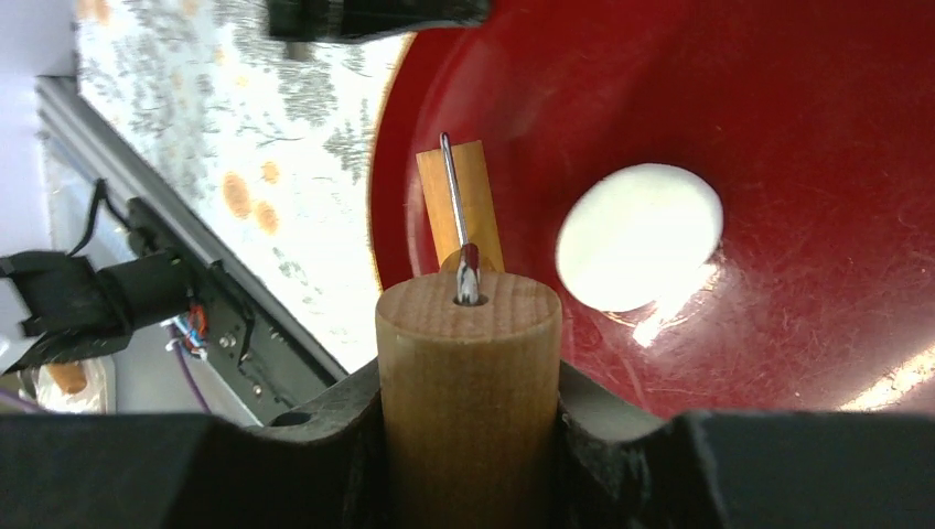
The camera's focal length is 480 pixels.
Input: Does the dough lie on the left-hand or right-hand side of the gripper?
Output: Right
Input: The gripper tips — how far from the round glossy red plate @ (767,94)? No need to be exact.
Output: ~6in
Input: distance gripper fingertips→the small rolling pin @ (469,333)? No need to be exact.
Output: ~3in
